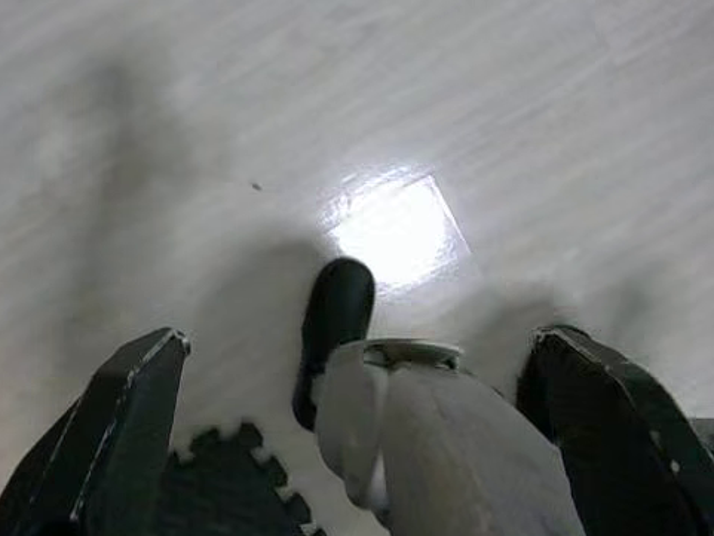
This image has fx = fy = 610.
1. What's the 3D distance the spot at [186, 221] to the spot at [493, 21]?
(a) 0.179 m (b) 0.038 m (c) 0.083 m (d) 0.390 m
d
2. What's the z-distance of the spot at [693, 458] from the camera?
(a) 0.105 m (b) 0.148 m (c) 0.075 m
c
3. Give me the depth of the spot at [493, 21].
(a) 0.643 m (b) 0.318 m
a
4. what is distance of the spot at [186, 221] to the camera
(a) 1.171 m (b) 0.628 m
b
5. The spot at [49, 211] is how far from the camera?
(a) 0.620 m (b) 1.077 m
a
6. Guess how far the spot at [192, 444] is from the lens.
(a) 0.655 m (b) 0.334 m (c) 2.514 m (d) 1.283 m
a
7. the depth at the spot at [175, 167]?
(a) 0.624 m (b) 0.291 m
a
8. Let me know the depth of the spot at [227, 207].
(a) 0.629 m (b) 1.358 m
a
